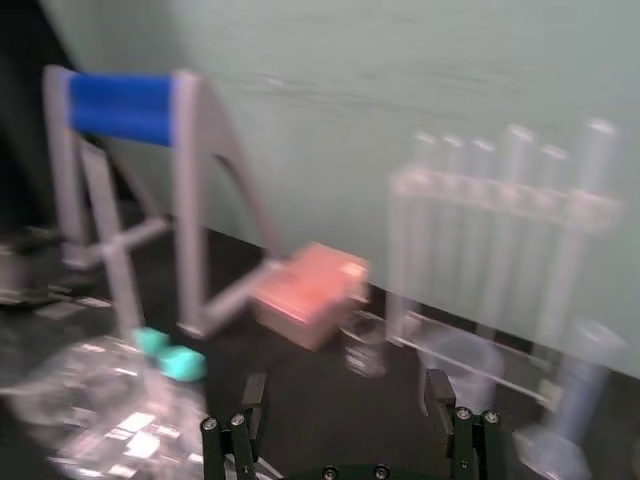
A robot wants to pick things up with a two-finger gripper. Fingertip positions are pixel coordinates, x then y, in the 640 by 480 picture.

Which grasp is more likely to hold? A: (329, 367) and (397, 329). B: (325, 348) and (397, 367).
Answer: B

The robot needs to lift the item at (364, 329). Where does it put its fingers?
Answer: [[342, 333], [388, 364]]

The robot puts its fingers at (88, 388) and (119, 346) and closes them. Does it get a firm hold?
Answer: No

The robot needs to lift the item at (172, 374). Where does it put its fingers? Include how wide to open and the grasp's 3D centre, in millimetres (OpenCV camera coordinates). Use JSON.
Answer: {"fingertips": [[138, 378], [189, 349]], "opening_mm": 55, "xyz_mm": [-162, 120, 400]}

